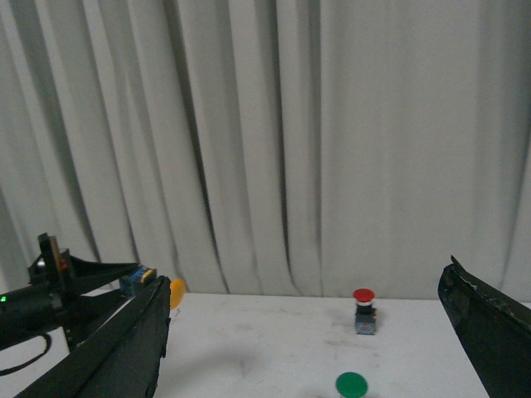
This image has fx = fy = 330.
Please say whether the round cap @ (351, 385) lies to the right of the robot's hand. Answer: Yes.
What's the distance from my viewpoint to the round cap @ (351, 385)? Answer: 38.8 cm.
In this camera frame, is the round cap @ (351, 385) above or below where the gripper is pointing, i.e. should it move up or down? Answer: Down.
